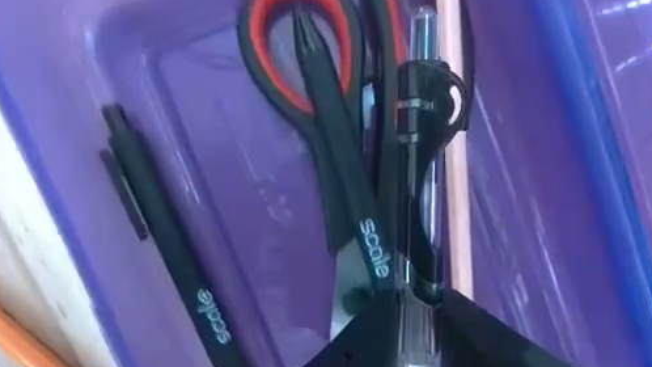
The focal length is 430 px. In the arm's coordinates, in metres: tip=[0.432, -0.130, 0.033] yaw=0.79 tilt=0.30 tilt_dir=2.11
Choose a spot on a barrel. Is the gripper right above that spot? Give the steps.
Barrel: pixel (411, 336)
Going straight down, the gripper lands at: (416, 305)
Gap right in the image ≈ -0.003 m
Gap up in the image ≈ -0.004 m
Image right, in the arm's axes = (cos(yaw), sin(yaw)) = (cos(0.79), sin(0.79)) = (0.704, 0.710)
Image up, in the arm's axes = (-sin(yaw), cos(yaw)) = (-0.710, 0.704)
Move = gap right · image right + gap up · image up = -0.003 · (0.704, 0.710) + (-0.004) · (-0.710, 0.704) = (0.001, -0.005) m
Target = tip + move = (0.432, -0.130) + (0.001, -0.005) = (0.433, -0.135) m
Distance to move = √(0.001² + (-0.005)²) = 0.005 m
Lined up (within 0.02 m)? 0.005 < 0.02, so yes
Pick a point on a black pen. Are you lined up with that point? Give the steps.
Black pen: pixel (415, 190)
Going straight down, the gripper lands at: (416, 305)
Gap right in the image ≈ -0.002 m
Gap up in the image ≈ 0.029 m
Image right, in the arm's axes = (cos(yaw), sin(yaw)) = (cos(0.79), sin(0.79)) = (0.704, 0.710)
Image up, in the arm's axes = (-sin(yaw), cos(yaw)) = (-0.710, 0.704)
Move = gap right · image right + gap up · image up = -0.002 · (0.704, 0.710) + 0.029 · (-0.710, 0.704) = (-0.022, 0.019) m
Target = tip + move = (0.432, -0.130) + (-0.022, 0.019) = (0.410, -0.111) m
Distance to move = √((-0.022)² + 0.019²) = 0.029 m
Lined up (within 0.02 m)? 0.029 ≥ 0.02, so no
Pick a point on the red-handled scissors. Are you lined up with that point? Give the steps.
Red-handled scissors: pixel (296, 43)
Going straight down, the gripper lands at: (416, 305)
Gap right in the image ≈ -0.034 m
Gap up in the image ≈ 0.075 m
Image right, in the arm's axes = (cos(yaw), sin(yaw)) = (cos(0.79), sin(0.79)) = (0.704, 0.710)
Image up, in the arm's axes = (-sin(yaw), cos(yaw)) = (-0.710, 0.704)
Move = gap right · image right + gap up · image up = -0.034 · (0.704, 0.710) + 0.075 · (-0.710, 0.704) = (-0.077, 0.029) m
Target = tip + move = (0.432, -0.130) + (-0.077, 0.029) = (0.355, -0.101) m
Distance to move = √((-0.077)² + 0.029²) = 0.082 m
Lined up (within 0.02 m)? 0.082 ≥ 0.02, so no
